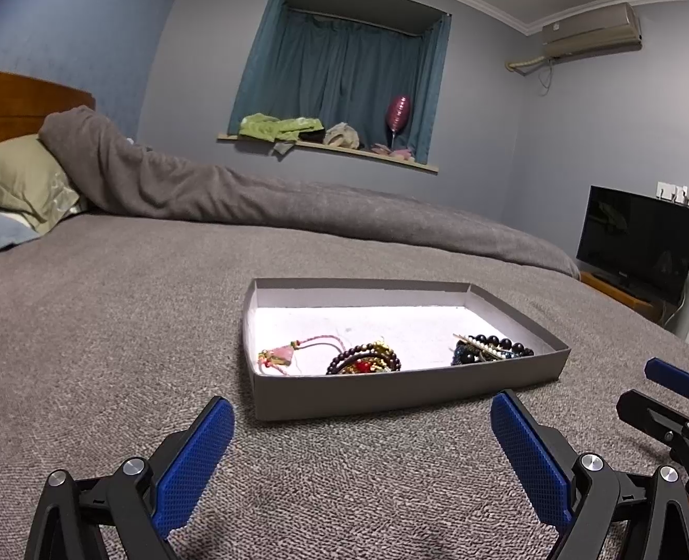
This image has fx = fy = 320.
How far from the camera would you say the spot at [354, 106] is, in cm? It's 260.2 centimetres away.
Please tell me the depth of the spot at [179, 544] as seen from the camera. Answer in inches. Its depth is about 3.6 inches.
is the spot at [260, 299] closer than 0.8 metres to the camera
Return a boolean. True
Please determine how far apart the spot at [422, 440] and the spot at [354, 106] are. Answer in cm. The distance is about 294.5 centimetres.
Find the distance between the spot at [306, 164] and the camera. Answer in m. The depth is 2.168 metres.
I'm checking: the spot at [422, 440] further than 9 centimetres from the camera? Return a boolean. True
